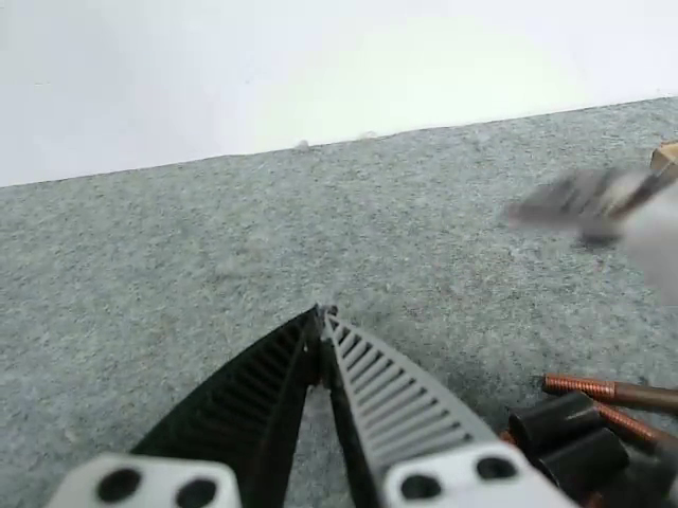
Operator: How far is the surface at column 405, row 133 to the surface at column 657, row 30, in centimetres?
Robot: 23.1
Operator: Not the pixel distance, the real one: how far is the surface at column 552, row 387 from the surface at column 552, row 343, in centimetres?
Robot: 3.1
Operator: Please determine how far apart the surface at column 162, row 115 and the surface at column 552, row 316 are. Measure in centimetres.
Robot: 36.9
